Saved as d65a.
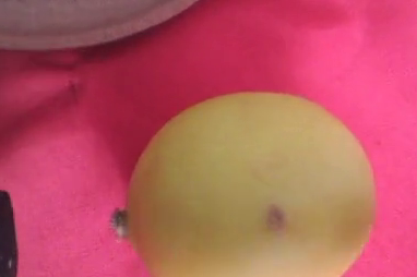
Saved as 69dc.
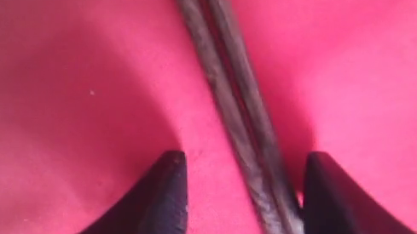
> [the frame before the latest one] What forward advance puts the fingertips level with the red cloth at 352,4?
Something like 3.1 in.
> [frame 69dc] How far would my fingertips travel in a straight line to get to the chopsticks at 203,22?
About 1.8 in from the chopsticks at 203,22.
